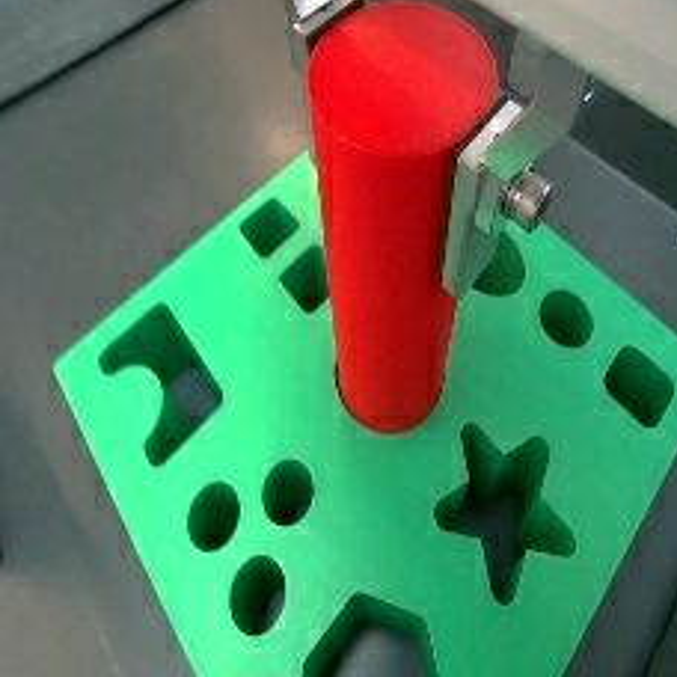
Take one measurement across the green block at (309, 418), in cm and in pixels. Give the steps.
Real span ≈ 25.0 cm
Edge pixels: (109, 314), (613, 575)
Span in the image = sqrt((613 - 109)^2 + (575 - 314)^2) = 568 px
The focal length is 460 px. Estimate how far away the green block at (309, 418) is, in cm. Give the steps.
Distance = focal length * real span / span in the image = 460 * 25.0 / 568 = 20.2 cm
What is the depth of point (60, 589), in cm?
22.7
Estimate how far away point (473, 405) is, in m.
0.213
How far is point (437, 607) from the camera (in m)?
0.177
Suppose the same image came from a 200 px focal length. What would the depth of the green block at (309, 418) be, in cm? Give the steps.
Distance = focal length * real span / span in the image = 200 * 25.0 / 568 = 8.8 cm
